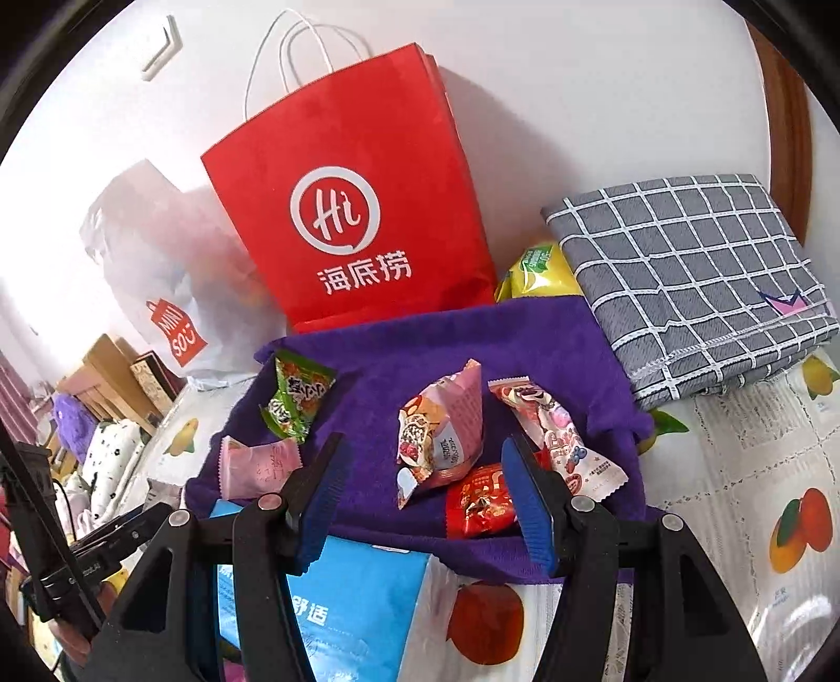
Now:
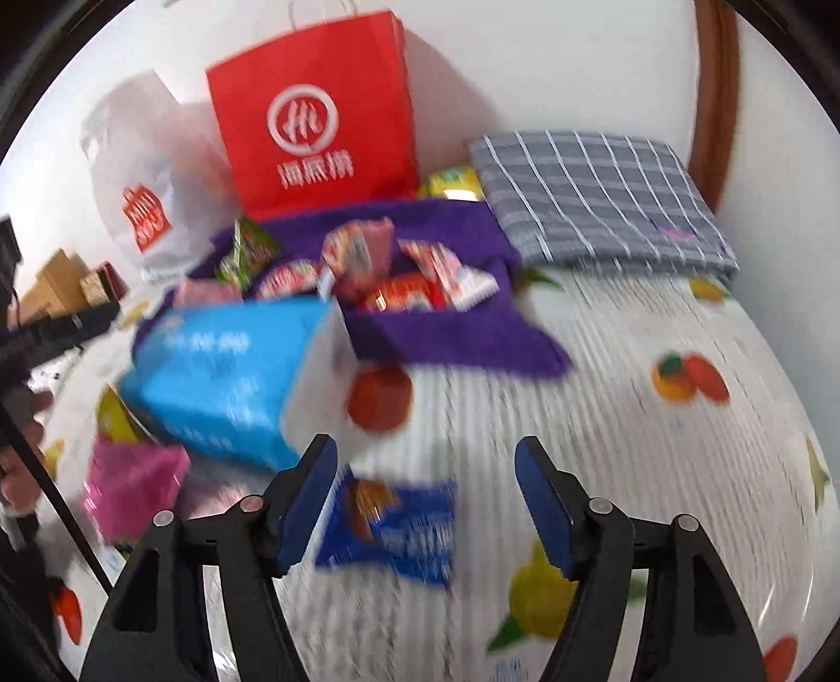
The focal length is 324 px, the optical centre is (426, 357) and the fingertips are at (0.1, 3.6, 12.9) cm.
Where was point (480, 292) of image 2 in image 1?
[605, 485]
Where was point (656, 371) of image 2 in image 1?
[775, 533]
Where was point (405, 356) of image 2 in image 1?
[514, 579]
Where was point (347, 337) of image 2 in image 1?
[446, 571]
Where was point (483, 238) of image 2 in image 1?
[595, 378]
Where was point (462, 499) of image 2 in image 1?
out of view
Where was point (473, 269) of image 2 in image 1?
[593, 449]
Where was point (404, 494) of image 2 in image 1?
out of view
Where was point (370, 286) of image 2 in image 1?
[463, 476]
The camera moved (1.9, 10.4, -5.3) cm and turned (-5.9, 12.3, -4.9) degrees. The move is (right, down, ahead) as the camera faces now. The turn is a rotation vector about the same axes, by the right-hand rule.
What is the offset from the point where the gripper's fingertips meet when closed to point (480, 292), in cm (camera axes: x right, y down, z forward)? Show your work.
In image 1: (605, 485)
Lens distortion: too large to triangulate
Depth by eye ≈ 21.4 cm
Right of the camera ≈ 3.7 cm
Down from the camera ≈ -4.4 cm
From the fingertips = (right, down, depth) − fingertips = (3.7, -4.4, 21.4) − (0.1, 3.6, 12.9) = (3.6, -8.0, 8.5) cm
If I closed now, would that point be between the fingertips? no
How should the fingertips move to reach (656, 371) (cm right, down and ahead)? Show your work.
In image 1: (775, 533)
Lens distortion: too large to triangulate
Depth by eye ≈ 18.9 cm
Right of the camera ≈ 16.5 cm
Down from the camera ≈ 1.0 cm
From the fingertips = (right, down, depth) − fingertips = (16.5, 1.0, 18.9) − (0.1, 3.6, 12.9) = (16.4, -2.6, 6.0) cm
If I closed now, would that point be between the fingertips? no
